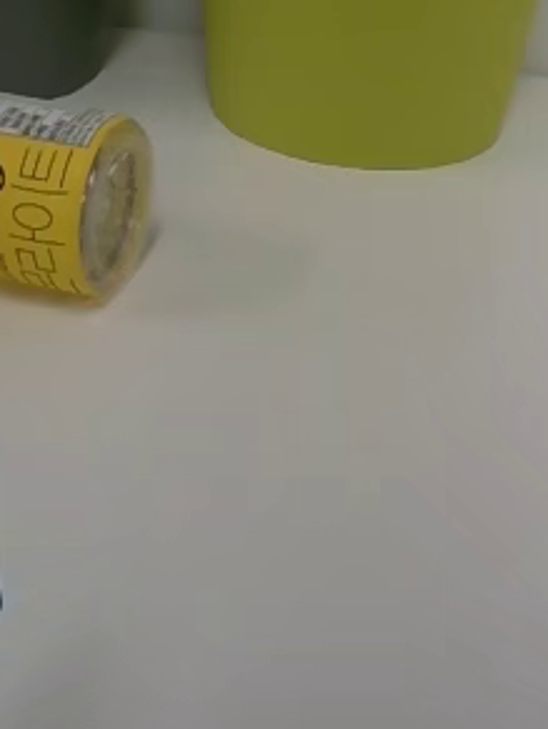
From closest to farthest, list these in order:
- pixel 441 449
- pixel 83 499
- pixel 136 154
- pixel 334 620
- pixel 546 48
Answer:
pixel 334 620 < pixel 83 499 < pixel 441 449 < pixel 136 154 < pixel 546 48

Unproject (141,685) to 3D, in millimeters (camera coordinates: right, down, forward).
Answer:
(-29, 71, 229)

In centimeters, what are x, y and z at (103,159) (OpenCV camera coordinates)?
(-5.5, -6.7, 32.1)

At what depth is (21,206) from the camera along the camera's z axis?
0.32m

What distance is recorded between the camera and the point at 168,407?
0.31 meters

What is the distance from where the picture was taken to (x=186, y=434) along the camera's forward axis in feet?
0.98

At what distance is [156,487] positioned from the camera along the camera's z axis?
28.0 cm

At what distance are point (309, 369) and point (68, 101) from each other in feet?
0.83

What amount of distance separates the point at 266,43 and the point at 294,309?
149 millimetres

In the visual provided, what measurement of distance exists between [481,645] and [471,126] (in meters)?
0.29

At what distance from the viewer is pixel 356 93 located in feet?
1.43

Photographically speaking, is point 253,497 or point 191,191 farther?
point 191,191

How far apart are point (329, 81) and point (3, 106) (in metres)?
0.16

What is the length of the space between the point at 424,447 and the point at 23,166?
0.15 m

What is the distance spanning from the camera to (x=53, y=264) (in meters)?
0.33

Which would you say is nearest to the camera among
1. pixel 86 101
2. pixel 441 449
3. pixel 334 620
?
pixel 334 620

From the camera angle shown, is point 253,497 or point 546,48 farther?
point 546,48

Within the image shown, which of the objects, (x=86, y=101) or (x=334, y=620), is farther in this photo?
(x=86, y=101)

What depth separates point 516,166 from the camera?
0.47 meters

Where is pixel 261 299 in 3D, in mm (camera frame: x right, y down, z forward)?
(-4, -24, 360)

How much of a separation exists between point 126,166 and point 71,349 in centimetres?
6.6

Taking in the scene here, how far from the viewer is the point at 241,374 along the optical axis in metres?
0.32

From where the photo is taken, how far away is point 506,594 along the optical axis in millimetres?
253
